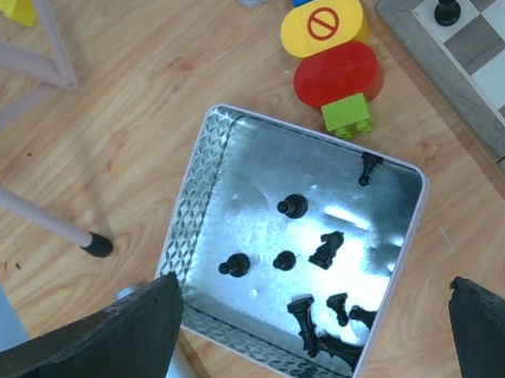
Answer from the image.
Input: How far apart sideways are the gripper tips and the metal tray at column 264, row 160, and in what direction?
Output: It's 0.044 meters to the left.
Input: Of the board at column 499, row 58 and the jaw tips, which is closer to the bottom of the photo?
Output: The jaw tips are nearer the bottom of the photo than the board at column 499, row 58.
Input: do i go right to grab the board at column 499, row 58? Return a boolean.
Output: True
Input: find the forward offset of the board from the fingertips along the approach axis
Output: Roughly 0.209 meters ahead of the tips.
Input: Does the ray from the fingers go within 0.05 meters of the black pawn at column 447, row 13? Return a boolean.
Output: False
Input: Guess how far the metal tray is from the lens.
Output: Its depth is about 0.387 meters.
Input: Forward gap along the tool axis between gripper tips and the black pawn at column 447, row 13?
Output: 0.231 meters ahead.
